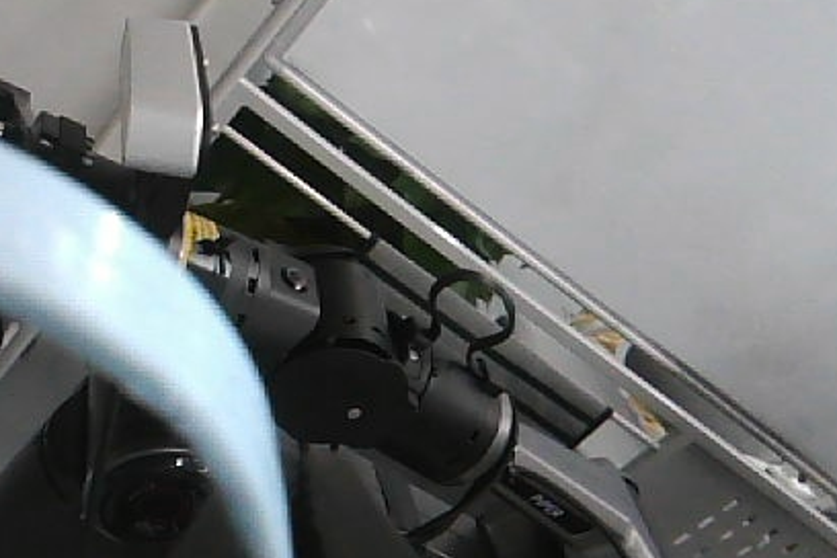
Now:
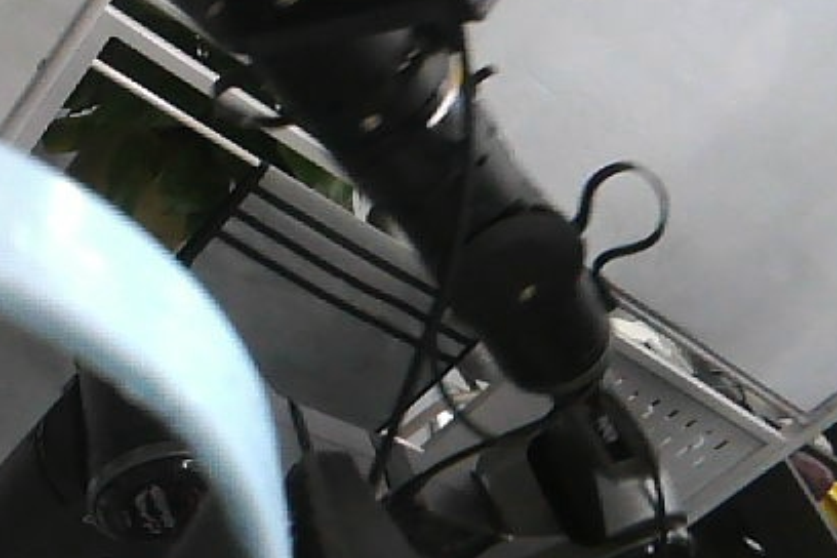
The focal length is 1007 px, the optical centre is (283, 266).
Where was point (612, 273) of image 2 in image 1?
[725, 385]
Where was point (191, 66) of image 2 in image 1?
[313, 141]
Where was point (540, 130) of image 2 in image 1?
[650, 226]
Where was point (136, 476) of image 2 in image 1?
moved
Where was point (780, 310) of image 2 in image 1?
out of view
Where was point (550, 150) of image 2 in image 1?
[660, 248]
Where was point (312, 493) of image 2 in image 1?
on the gripper
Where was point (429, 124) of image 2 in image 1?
moved
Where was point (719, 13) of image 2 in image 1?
out of view
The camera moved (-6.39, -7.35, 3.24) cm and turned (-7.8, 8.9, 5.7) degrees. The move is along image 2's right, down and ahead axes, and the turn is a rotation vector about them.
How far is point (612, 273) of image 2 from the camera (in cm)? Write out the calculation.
In image 1: (725, 385)
Lens distortion: small
Without the rotation = (725, 385) rotated by (7.8, -8.9, -5.7) degrees = (550, 210)
Shift in y = 210 − 273 = -63 px
Pixels from centre = 210 − 266 = -56 px
Depth = (focal length × move down − pixels from centre × move ahead) ÷ shift = (1007 × (-7.35) − (-56) × 3.24) ÷ (-63) = (-7401.45 − (-181.44)) ÷ (-63) = -7220.01 ÷ (-63) = 114.6 cm
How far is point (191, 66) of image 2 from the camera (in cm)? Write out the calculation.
In image 1: (313, 141)
Lens distortion: small
Without the rotation = (313, 141) rotated by (7.8, -8.9, -5.7) degrees = (135, 2)
Shift in y = 2 − 66 = -64 px
Pixels from centre = 2 − 266 = -264 px
Depth = (focal length × move down − pixels from centre × move ahead) ÷ shift = (1007 × (-7.35) − (-264) × 3.24) ÷ (-64) = (-7401.45 − (-855.36)) ÷ (-64) = -6546.09 ÷ (-64) = 102.3 cm
